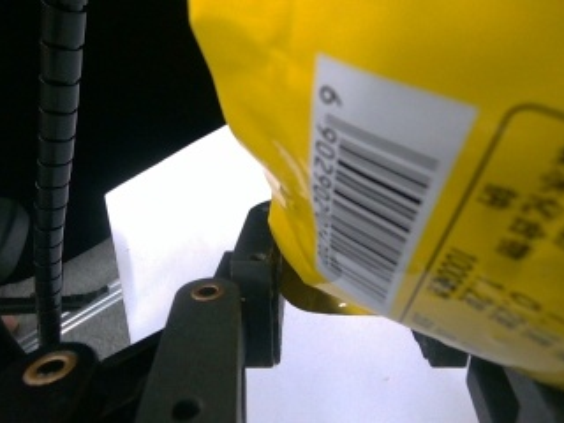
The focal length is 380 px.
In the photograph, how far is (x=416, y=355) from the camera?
0.636 ft

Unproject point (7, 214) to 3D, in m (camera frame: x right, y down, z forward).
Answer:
(-0.179, 0.002, 0.263)

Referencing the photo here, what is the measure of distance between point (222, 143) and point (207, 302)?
13.22 inches

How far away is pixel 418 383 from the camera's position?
0.606 ft

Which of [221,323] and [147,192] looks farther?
[147,192]

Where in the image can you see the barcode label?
[378,187]

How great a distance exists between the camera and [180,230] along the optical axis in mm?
330

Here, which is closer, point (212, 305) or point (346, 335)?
point (212, 305)

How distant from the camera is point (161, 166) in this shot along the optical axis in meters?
0.406

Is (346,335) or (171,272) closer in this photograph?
(346,335)

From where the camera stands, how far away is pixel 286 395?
0.205m

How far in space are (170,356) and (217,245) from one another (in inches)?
9.58

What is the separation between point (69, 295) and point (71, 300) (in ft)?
0.086

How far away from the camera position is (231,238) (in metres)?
0.300

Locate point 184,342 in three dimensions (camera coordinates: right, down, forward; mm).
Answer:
(-16, 21, 63)

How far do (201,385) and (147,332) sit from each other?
23.8cm

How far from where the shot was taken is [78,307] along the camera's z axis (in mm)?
1343

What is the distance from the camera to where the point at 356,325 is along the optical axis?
8.52 inches
